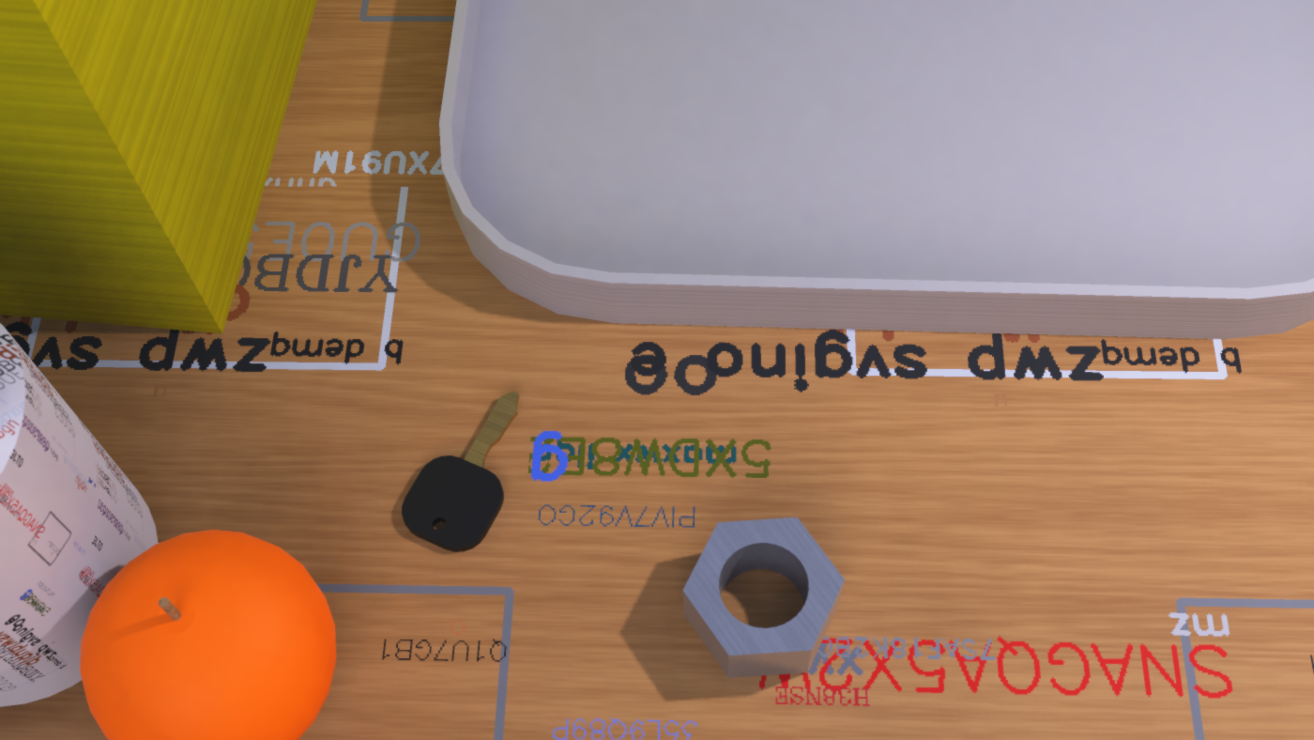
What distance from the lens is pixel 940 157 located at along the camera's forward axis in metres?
0.501

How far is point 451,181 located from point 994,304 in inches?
6.77

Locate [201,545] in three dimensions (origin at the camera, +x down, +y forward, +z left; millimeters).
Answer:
(45, 388, 117)

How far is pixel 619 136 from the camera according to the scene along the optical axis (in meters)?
0.509

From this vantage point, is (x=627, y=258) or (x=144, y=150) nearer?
(x=144, y=150)

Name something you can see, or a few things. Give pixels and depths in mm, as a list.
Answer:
- key [460, 489]: 449 mm

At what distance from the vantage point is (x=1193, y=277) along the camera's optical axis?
0.477m

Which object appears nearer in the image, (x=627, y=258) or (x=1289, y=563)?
(x=1289, y=563)

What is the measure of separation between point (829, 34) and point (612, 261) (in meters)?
0.118

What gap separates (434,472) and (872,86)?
0.200m

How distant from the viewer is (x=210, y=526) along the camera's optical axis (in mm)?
449

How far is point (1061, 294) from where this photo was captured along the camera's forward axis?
45.0cm

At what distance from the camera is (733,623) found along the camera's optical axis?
0.409 metres

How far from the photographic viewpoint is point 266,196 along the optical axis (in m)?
0.505

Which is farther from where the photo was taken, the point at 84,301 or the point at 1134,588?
the point at 84,301

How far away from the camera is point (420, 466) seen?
0.456 meters

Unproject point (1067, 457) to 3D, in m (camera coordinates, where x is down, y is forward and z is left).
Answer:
(0.026, 0.452, -0.123)

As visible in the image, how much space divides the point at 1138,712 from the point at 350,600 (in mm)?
223
